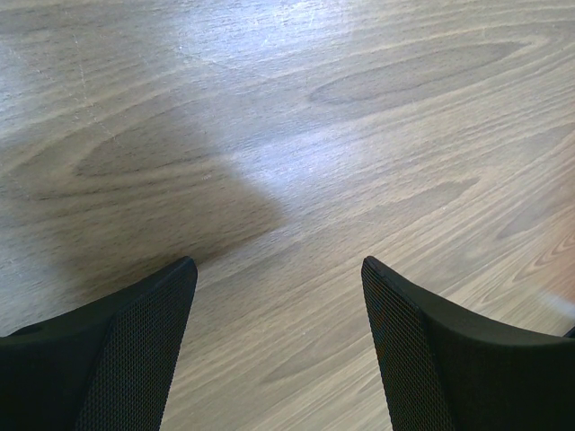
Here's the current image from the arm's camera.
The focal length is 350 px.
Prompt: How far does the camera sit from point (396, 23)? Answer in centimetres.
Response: 16.2 cm

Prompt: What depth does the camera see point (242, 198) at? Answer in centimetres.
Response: 15.4 cm

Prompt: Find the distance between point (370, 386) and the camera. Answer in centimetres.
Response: 26.7 cm

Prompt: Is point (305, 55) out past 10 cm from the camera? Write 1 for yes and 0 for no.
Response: 1

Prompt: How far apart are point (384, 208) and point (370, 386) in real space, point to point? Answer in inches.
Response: 5.8 in

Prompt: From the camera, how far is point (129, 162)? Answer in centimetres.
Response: 12.6 cm

